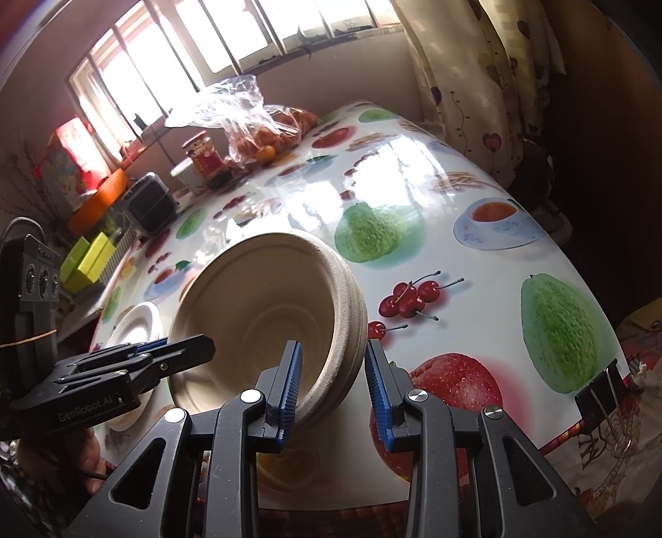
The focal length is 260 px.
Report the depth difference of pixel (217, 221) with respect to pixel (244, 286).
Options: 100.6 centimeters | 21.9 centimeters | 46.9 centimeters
21.9 centimeters
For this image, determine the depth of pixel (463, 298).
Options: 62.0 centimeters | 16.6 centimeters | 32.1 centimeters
16.6 centimeters
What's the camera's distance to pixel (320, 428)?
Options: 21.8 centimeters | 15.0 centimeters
15.0 centimeters
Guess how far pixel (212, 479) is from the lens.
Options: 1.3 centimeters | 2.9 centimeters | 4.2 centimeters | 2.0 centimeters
4.2 centimeters
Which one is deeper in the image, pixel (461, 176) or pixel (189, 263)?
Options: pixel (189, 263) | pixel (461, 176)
pixel (189, 263)
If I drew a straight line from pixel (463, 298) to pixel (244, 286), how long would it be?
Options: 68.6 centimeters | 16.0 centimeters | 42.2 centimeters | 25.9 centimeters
16.0 centimeters
